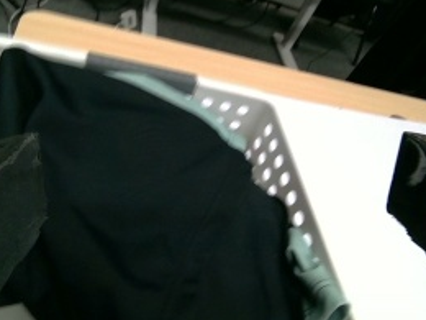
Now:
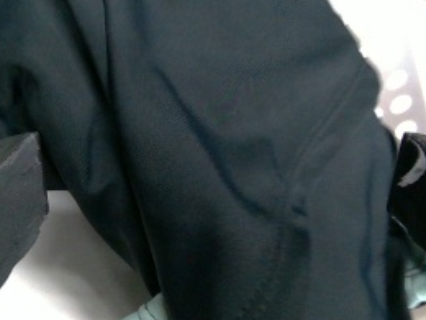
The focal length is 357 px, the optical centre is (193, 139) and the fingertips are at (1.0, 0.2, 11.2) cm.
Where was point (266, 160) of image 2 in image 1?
[161, 250]
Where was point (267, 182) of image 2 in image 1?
[161, 266]
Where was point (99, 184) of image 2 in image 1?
[39, 290]
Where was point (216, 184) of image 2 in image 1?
[117, 280]
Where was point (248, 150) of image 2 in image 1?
[147, 245]
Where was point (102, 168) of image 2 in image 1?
[40, 279]
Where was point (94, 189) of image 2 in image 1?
[37, 295]
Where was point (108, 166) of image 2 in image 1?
[44, 278]
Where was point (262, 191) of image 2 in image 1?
[157, 273]
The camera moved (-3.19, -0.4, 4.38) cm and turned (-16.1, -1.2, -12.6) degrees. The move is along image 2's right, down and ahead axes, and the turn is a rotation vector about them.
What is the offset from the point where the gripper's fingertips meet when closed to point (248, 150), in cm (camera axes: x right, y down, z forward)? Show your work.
Same point in image 1: (147, 245)
Lens distortion: small
With the camera's turn undone = (147, 245) rotated by (16.1, 1.2, 12.6) degrees = (146, 131)
Shift in x = 146 - 248 = -102 px
Pixels from centre = 146 - 193 = -47 px
Depth = (focal length * move right - pixels from centre * move ahead) / shift = (357 * (-3.19) - (-47) * 4.38) / (-102) = (-1138.83 - (-205.86)) / (-102) = -932.97 / (-102) = 9.1 cm
Right of the camera = (x - centre x) * depth / focal length = (248 - 193) * 9.1 / 357 = 1.4 cm
Down from the camera = (y - centre y) * depth / focal length = (150 - 139) * 9.1 / 357 = 0.3 cm
From the fingertips = (right, down, depth) - fingertips = (1.4, 0.3, 9.1) - (1.0, 0.2, 11.2) = (0.4, 0.1, -2.1) cm
Between the fingers? yes
